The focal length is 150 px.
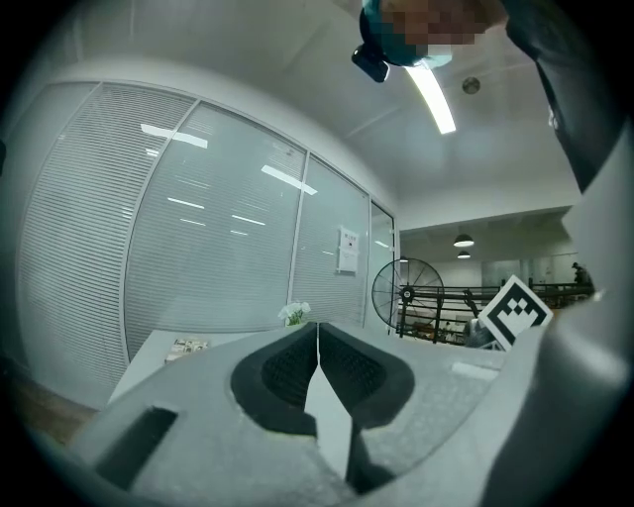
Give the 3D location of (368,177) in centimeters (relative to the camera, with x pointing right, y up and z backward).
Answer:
(75.6, 110.7, -203.4)

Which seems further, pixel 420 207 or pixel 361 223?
pixel 420 207

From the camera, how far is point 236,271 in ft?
2.907

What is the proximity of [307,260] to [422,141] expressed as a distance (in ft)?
7.957

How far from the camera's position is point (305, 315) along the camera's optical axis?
1.195 m

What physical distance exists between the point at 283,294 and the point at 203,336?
0.601m

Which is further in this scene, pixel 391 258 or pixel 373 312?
pixel 391 258

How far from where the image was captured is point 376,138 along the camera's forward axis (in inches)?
70.71

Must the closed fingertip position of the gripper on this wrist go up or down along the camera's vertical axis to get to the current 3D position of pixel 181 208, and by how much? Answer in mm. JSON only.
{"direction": "up", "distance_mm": 310}

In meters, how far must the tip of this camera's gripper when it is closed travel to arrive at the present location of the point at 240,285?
0.948

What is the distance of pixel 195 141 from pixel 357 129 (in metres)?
1.858

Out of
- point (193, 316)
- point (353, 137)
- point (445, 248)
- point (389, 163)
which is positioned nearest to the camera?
point (193, 316)

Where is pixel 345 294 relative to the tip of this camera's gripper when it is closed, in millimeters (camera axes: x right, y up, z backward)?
(288, -402, -1422)

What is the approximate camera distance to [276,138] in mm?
1115

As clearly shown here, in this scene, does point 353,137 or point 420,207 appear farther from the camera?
point 420,207

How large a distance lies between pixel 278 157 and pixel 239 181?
431mm

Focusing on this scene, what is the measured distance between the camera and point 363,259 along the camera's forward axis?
5.808ft

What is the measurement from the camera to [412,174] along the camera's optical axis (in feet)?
7.756

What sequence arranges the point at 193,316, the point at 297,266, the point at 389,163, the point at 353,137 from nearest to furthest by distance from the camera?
the point at 193,316 → the point at 297,266 → the point at 353,137 → the point at 389,163

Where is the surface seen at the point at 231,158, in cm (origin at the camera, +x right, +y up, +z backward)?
(-60.9, 66.0, -87.5)

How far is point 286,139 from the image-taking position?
3.813 feet

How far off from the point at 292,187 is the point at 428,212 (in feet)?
7.948

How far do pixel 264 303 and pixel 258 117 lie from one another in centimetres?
155.0

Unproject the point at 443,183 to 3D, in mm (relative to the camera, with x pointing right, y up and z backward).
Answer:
(2283, 1237, -2096)

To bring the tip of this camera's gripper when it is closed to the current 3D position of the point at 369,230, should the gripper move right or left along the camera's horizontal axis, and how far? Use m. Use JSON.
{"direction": "right", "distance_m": 0.695}

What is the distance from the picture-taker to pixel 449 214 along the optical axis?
1.969m

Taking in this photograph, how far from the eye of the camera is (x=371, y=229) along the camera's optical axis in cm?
201.7
